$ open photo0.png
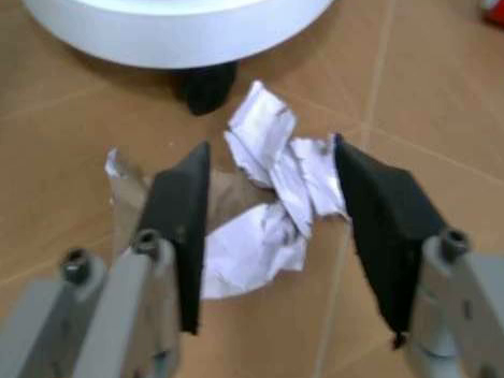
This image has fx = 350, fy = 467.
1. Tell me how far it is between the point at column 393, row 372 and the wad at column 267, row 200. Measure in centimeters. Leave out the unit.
14.1
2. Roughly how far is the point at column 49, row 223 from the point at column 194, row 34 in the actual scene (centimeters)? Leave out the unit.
17.6
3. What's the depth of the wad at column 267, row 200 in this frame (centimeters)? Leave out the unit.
31.9
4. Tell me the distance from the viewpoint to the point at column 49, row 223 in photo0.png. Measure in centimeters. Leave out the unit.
29.7
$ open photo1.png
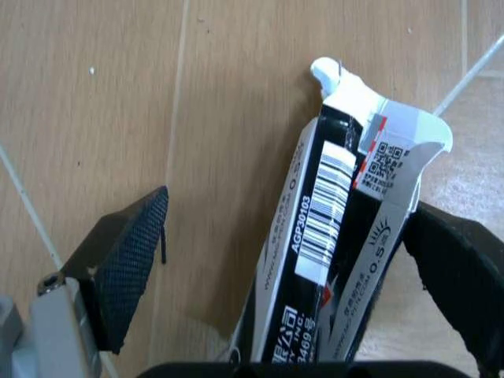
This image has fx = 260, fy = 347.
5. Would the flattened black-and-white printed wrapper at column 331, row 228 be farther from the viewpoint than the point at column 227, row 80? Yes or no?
no
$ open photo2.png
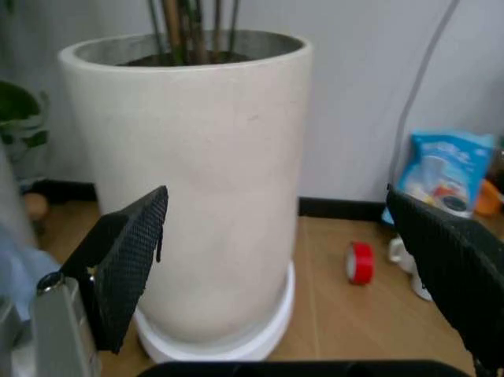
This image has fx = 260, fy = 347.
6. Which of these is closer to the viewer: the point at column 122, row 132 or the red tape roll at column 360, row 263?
point at column 122, row 132
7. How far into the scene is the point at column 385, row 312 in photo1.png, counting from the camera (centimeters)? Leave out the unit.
12.1
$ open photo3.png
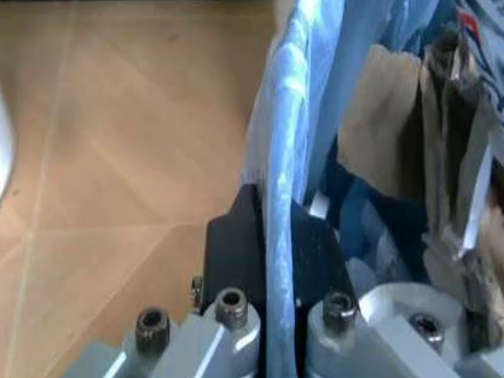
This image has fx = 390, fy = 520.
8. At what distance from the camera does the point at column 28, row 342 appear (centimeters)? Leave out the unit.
45.9
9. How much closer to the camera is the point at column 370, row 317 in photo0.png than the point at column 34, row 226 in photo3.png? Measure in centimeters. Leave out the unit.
25.1
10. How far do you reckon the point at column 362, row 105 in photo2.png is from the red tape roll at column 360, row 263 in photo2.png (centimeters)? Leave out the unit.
37.4
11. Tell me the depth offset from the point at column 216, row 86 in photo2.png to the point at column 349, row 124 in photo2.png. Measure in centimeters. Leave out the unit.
53.8
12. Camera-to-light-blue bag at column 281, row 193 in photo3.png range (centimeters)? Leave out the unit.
10.7
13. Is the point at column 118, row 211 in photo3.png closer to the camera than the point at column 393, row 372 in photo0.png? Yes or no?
no
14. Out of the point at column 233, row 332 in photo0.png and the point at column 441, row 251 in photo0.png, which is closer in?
point at column 441, row 251 in photo0.png
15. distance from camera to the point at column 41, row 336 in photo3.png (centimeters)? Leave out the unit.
46.5
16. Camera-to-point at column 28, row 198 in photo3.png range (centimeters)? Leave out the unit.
55.6
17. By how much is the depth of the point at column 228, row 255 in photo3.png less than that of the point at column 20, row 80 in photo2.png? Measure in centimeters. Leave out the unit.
78.5
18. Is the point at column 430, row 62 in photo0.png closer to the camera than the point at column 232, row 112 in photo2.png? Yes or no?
no
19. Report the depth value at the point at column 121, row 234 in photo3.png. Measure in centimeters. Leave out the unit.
55.1
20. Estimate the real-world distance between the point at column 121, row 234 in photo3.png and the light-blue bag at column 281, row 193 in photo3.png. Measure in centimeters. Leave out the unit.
48.8
